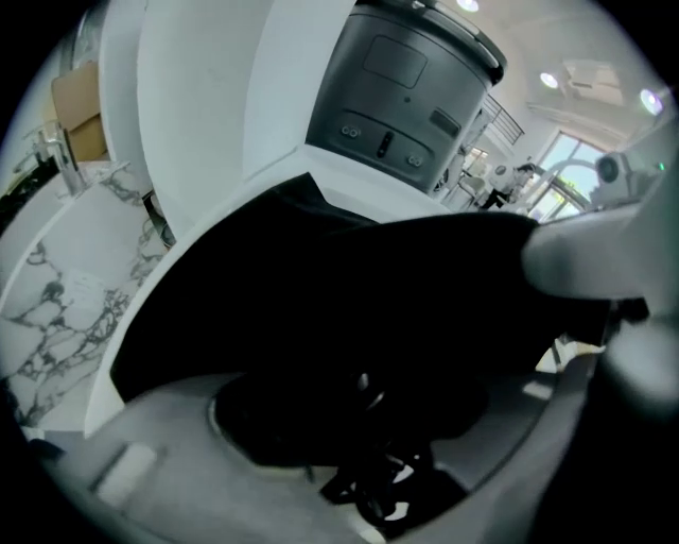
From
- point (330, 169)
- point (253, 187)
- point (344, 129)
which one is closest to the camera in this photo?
point (253, 187)

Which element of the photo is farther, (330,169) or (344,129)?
(344,129)

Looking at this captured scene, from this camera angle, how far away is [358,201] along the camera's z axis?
265mm

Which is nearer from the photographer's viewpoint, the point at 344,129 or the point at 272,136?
the point at 272,136

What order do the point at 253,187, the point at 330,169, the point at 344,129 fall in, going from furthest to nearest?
the point at 344,129 > the point at 330,169 > the point at 253,187

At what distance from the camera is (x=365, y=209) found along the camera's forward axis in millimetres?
267

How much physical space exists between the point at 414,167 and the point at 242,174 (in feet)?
1.800

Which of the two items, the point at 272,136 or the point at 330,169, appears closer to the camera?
the point at 272,136

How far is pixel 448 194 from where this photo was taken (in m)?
2.912

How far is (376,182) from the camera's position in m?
0.307

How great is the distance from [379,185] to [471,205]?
3730 mm

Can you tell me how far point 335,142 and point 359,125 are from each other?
91 millimetres

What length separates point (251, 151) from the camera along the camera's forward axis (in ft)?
0.493

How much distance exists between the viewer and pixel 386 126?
385 mm

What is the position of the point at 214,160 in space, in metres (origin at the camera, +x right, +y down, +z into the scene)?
(-0.162, -0.137, 0.141)

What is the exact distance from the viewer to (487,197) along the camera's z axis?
7.885 feet

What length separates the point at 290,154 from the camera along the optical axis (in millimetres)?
253

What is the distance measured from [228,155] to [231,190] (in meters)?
0.046

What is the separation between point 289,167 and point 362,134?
349mm

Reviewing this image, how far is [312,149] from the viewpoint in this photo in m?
0.284

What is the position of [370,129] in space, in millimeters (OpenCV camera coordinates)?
(78, -440, 395)

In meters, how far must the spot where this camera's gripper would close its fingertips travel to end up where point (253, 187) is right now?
0.200

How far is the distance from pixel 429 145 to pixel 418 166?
0.270 ft

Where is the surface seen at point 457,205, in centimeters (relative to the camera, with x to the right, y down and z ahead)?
(239.7, -141.0, 287.1)

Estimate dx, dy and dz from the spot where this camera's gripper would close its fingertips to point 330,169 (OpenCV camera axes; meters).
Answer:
(-0.037, -0.250, 0.167)
